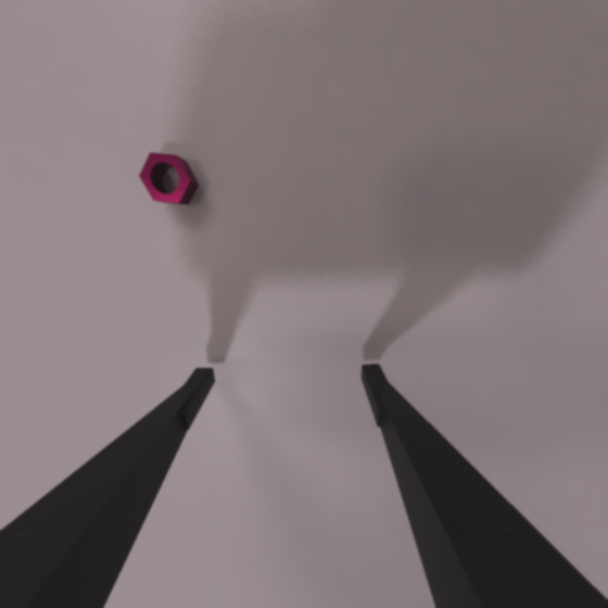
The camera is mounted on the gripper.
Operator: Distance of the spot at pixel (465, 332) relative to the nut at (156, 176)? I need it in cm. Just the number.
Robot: 14.5
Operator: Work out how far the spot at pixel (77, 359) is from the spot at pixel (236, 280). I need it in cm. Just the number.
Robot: 8.9
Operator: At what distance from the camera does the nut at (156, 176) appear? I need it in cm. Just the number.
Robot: 9.5
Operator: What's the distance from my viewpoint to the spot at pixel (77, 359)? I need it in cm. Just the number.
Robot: 12.2
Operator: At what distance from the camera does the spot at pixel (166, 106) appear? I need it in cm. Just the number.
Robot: 9.2
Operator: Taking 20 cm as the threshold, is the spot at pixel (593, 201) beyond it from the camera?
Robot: no
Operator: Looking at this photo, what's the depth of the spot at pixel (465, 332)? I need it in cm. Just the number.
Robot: 11.6
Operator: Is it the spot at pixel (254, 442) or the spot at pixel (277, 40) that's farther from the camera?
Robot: spot at pixel (254, 442)
